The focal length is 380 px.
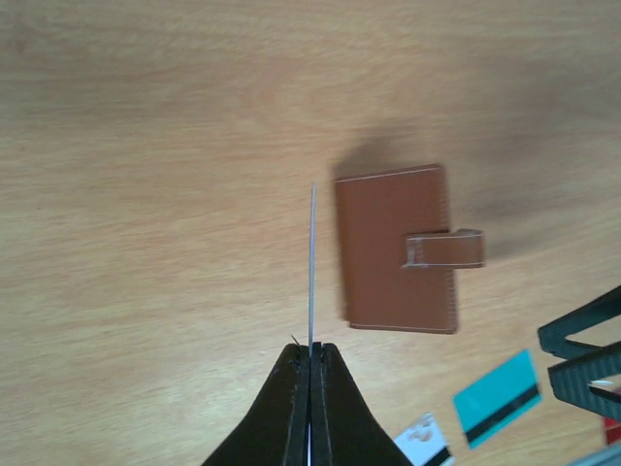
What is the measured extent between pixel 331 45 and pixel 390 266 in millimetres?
155

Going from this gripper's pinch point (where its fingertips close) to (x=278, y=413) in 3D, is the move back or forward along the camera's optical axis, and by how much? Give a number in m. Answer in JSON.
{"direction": "back", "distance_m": 0.033}

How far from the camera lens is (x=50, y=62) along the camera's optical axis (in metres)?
0.208

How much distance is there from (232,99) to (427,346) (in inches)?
9.07

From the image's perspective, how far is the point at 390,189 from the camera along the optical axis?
0.243m

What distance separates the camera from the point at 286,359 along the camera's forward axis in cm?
8.2

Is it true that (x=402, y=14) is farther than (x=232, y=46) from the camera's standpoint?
Yes

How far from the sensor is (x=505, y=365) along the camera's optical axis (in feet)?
1.056

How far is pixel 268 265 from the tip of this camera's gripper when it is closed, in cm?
16.0

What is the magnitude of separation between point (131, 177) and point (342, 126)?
0.140m

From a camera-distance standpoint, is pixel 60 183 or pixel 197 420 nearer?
pixel 60 183

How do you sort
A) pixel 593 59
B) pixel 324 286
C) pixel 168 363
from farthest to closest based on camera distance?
pixel 593 59, pixel 324 286, pixel 168 363

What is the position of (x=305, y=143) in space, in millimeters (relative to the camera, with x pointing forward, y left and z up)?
(256, 2, 59)

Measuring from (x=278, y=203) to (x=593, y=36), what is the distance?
321 millimetres

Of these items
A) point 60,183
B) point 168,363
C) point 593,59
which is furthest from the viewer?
point 593,59

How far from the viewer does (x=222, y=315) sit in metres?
0.245

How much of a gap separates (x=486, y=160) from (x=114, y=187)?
0.271 m

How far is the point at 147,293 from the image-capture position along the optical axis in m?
0.230

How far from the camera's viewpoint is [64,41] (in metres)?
0.209

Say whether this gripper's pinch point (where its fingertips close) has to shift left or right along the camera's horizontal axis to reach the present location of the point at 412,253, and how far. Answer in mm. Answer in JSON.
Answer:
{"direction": "right", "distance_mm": 65}

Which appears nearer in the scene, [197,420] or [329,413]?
[329,413]

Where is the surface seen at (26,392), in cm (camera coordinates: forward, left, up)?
(21.3, 15.9, -9.2)

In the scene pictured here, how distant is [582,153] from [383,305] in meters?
0.244

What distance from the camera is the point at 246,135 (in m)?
0.244

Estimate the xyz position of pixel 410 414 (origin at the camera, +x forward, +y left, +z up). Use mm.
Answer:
(295, -81, -144)

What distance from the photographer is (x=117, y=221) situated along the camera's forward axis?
0.223m

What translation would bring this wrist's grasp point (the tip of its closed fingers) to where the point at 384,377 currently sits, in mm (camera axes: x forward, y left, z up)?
(190, -58, -77)
